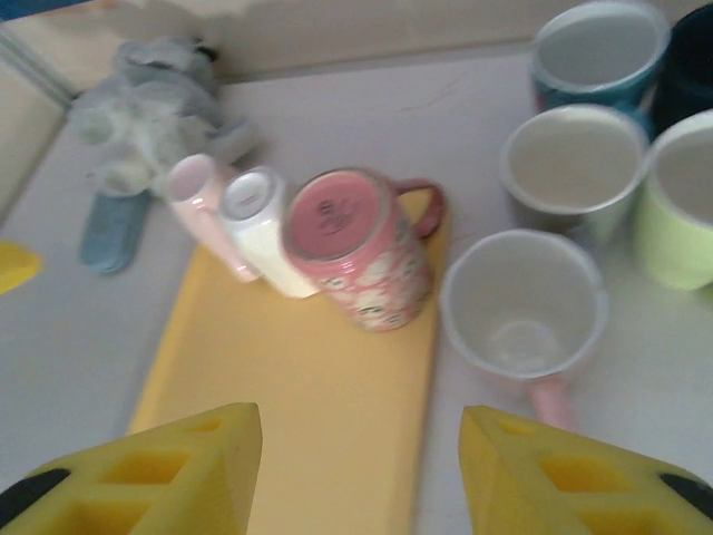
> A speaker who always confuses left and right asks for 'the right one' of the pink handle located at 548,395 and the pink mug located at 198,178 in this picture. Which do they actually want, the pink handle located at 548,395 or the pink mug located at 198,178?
the pink mug
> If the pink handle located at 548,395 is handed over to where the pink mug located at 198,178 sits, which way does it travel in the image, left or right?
left
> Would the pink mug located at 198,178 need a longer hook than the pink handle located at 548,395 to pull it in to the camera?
yes
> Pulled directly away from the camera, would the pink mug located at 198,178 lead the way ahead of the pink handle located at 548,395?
yes
